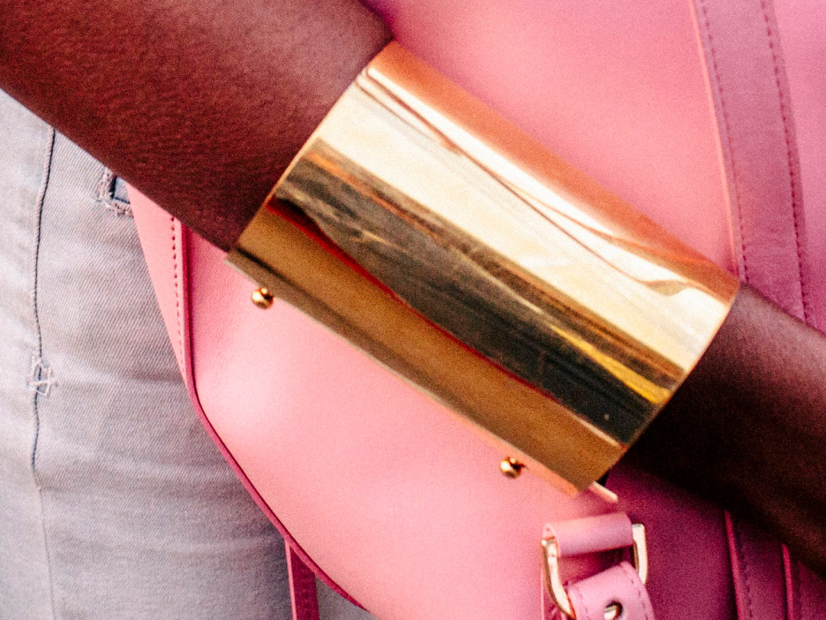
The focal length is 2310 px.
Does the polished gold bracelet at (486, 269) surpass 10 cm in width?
no
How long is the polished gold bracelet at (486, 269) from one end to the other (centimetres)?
11 cm
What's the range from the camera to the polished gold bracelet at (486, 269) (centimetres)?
58 cm
